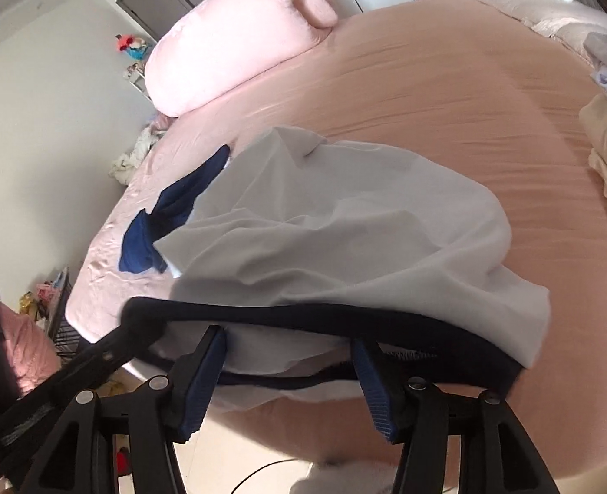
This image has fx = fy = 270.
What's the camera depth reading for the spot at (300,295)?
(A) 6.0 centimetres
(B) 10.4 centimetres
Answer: (B)
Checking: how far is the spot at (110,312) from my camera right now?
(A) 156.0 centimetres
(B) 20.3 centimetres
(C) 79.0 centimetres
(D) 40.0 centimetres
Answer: (D)
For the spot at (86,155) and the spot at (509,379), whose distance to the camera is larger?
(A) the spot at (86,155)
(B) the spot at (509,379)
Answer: (A)
